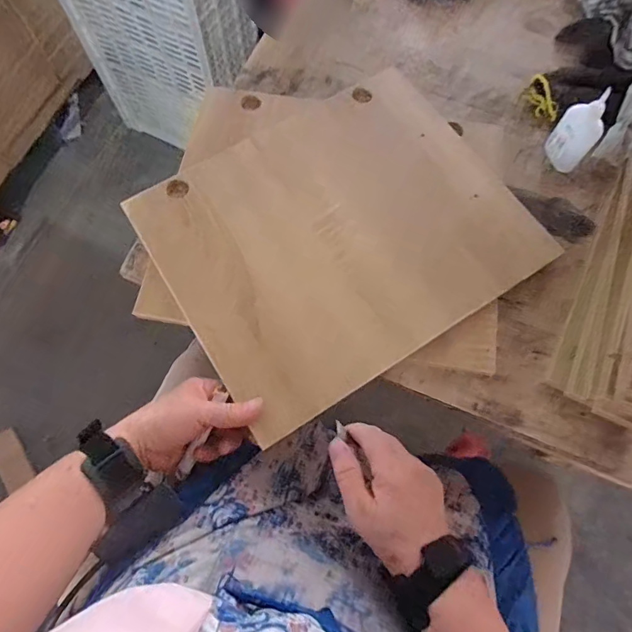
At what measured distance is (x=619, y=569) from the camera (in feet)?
3.94

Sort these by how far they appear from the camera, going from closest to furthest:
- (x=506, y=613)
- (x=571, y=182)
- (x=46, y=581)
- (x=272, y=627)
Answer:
(x=272, y=627) → (x=46, y=581) → (x=506, y=613) → (x=571, y=182)

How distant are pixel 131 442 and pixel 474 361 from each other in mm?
329

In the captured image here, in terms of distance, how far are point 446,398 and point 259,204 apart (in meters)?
0.29

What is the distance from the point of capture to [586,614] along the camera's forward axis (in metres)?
1.18

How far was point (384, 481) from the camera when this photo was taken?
0.34m

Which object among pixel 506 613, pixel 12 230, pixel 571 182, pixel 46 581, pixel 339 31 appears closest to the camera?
pixel 46 581

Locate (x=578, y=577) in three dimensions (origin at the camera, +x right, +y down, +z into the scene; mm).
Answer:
(724, 721, 1198)

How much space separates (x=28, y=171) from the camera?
1464 millimetres

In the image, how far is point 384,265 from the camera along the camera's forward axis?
46.1 cm

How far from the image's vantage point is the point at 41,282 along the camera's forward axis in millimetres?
1449

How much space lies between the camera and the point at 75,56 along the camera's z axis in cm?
142.4

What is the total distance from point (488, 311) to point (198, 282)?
0.30 m

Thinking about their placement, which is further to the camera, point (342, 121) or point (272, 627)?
point (342, 121)

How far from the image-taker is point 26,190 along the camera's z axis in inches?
58.10

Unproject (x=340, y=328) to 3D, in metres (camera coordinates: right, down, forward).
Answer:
(0.025, 0.013, 0.437)

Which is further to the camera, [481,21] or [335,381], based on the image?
[481,21]

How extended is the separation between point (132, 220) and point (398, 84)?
1.187 ft

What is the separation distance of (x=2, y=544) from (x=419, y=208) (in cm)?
46.3

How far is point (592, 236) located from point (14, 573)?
1.994ft

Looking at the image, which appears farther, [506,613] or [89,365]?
[89,365]

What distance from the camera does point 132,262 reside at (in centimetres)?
49.3

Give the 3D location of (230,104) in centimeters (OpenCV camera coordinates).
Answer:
(-10.8, -26.8, 55.2)
